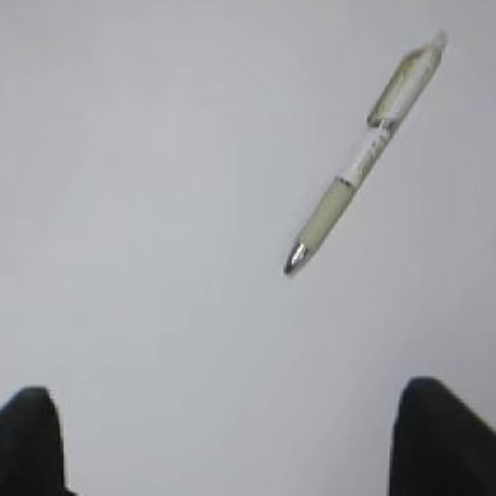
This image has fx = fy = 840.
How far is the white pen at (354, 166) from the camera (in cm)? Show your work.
Physical span ≈ 14.2 cm
Endpoints: (287, 275), (439, 32)
Span in pixels = sqrt((439 - 287)^2 + (275 - 32)^2) = 287 px
Depth = focal length * physical span / span in pixels = 840 * 14.2 / 287 = 41.6 cm
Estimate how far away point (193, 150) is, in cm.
41.6
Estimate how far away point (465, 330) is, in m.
0.406
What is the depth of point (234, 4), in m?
0.424
